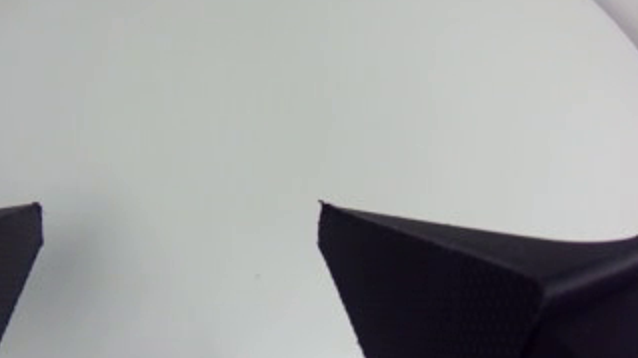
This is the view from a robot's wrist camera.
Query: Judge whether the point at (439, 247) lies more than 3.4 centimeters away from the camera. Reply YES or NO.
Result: YES
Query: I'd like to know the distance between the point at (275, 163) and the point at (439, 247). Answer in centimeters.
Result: 21 centimeters
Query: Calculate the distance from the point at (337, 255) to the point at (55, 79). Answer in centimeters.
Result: 23 centimeters
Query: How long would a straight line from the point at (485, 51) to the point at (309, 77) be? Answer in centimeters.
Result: 19 centimeters
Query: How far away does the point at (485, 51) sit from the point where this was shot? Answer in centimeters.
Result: 40 centimeters
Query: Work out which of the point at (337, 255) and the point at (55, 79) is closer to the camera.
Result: the point at (337, 255)
